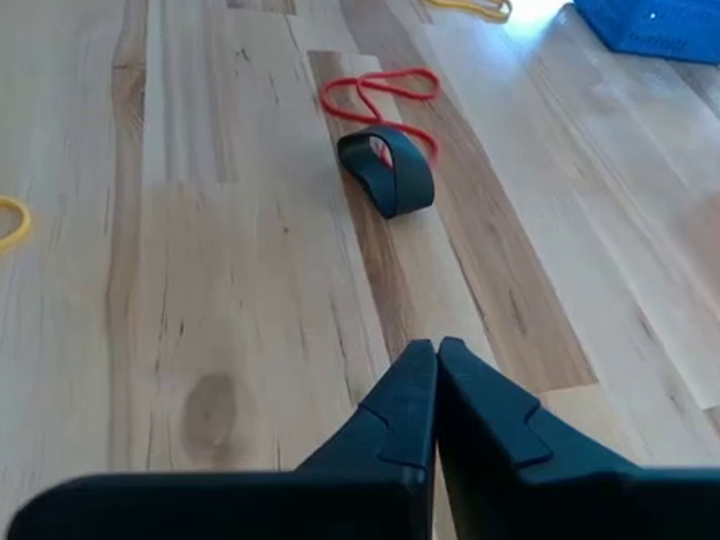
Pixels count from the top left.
1. camera to point (572, 32) distance pls
Measure in centimeters. Roughly is fine. Just the number.
42
2. Give me the depth of point (447, 69). Measure in centimeters. Roughly is fine. Just the number.
34
3. Of the two, point (662, 307) and point (650, 526), which is closest to the camera?
point (650, 526)
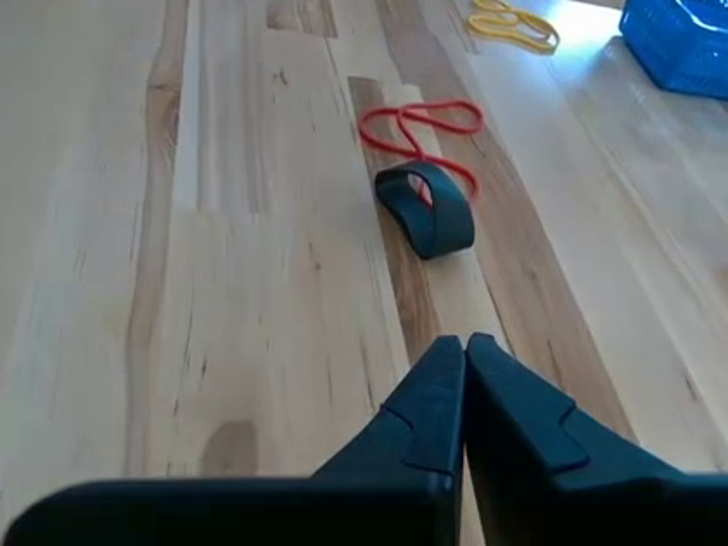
4. camera to point (305, 415) distance pls
Measure in centimeters. Roughly is fine. Just the number.
19
5. Give me the depth of point (45, 291). Measure in centimeters. Roughly is fine. Just the number.
20
6. Of the two, point (334, 90) and point (467, 514), which is closest to the camera?
point (467, 514)
